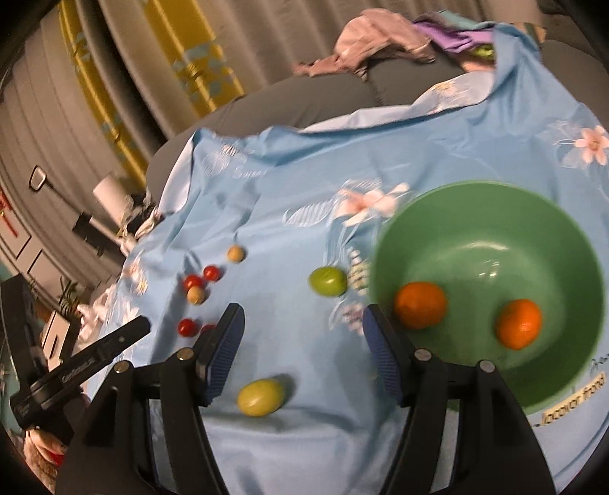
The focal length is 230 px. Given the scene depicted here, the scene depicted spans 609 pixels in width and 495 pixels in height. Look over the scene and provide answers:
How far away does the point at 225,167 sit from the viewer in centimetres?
57.1

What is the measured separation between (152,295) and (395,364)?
1.498 ft

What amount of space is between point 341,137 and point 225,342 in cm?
54.1

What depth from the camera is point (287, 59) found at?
736 millimetres

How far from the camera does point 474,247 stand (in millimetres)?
203

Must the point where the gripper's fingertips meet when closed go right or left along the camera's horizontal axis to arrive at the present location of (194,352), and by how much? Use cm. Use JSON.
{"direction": "left", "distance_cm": 4.3}

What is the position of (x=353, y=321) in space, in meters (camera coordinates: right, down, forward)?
(0.041, 0.062, 0.192)

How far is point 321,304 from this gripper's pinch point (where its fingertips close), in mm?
125

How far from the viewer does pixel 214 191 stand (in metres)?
0.549

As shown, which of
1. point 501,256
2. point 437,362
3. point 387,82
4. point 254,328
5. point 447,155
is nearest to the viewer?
point 437,362

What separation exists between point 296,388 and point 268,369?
3.9cm

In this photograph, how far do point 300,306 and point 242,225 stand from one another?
190 mm

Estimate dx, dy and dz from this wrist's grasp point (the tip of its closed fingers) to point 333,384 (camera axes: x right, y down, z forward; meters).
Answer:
(0.023, 0.082, 0.052)

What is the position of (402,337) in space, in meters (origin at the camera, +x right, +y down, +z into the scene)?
(0.040, 0.037, 0.086)

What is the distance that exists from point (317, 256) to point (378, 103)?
1.446 feet

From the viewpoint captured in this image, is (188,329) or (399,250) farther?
(188,329)

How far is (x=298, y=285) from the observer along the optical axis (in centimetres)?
28.2

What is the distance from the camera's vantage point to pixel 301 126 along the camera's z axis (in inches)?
20.29

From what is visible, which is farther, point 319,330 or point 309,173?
point 309,173

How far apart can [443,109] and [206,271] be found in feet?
1.932

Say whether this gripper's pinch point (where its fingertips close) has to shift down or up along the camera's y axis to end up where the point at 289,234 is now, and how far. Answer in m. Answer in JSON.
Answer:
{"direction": "up", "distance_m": 0.057}

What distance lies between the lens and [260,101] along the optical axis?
532 mm

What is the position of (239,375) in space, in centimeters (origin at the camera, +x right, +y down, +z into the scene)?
(-7.1, 13.6, 21.9)

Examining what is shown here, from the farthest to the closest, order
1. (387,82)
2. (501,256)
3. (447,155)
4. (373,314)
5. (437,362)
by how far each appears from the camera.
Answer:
(387,82), (447,155), (501,256), (373,314), (437,362)

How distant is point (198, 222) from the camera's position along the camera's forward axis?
0.502 meters

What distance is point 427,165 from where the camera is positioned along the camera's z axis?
12.54 inches

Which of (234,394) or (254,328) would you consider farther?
(254,328)
